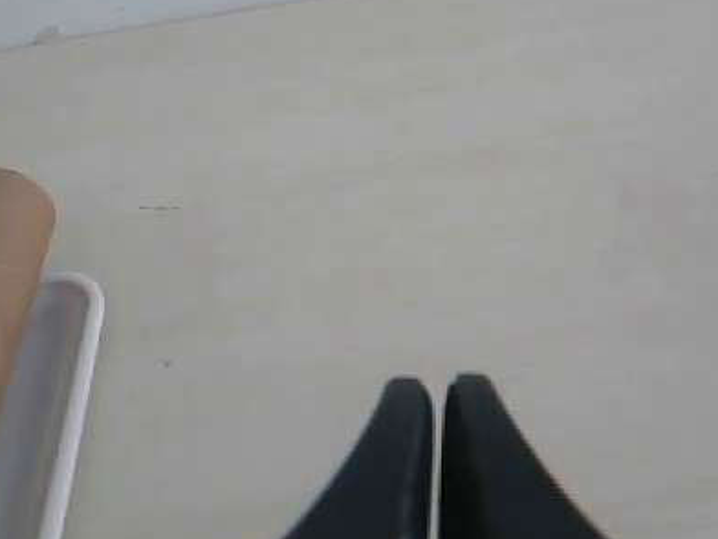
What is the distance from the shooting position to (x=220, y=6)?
26.18 inches

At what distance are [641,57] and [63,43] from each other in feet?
1.37

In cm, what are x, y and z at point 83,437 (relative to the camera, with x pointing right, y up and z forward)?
(-10.6, -6.4, 37.0)

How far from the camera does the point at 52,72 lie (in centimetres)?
63.7

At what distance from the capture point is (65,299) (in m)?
0.43

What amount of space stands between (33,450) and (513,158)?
25.5 cm

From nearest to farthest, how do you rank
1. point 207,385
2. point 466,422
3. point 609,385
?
point 466,422 → point 609,385 → point 207,385

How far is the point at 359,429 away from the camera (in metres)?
0.34

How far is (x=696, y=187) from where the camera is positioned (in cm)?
41.2

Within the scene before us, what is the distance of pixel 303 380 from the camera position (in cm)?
36.9

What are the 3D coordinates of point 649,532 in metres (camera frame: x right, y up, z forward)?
(0.093, -0.084, 0.289)

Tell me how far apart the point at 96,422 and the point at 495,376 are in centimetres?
15.8

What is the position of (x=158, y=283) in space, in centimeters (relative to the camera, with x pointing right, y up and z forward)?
(-9.3, -0.6, 43.5)

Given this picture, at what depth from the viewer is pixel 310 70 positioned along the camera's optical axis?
0.57 metres

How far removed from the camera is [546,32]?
557 millimetres

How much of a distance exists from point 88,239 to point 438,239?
18.1cm

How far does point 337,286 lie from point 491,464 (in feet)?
1.04

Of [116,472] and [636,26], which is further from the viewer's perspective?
[636,26]

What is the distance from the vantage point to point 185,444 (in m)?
0.36

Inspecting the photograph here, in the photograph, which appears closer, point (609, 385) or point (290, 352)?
point (609, 385)

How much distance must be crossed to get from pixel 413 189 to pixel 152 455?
179 mm

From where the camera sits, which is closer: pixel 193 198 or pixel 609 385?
pixel 609 385

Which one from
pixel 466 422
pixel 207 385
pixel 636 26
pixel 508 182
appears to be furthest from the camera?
pixel 636 26
